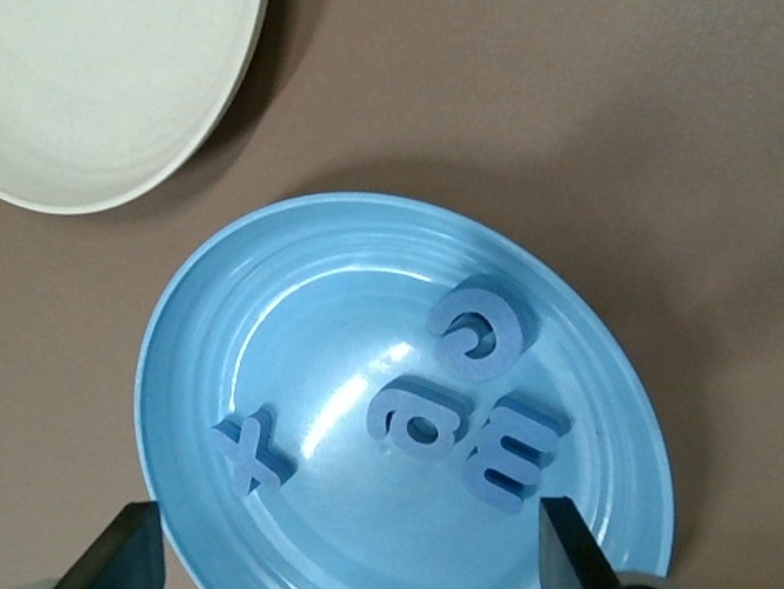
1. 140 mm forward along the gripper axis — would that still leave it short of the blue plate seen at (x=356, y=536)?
No.
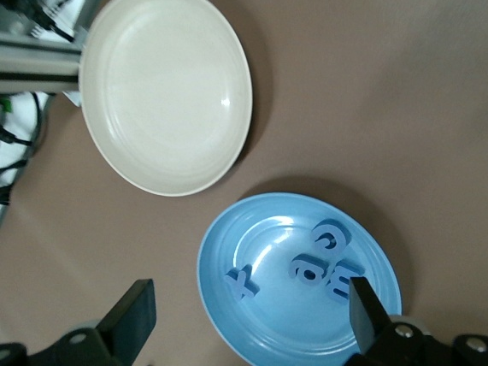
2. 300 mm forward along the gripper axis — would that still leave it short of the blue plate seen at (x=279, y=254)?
No.
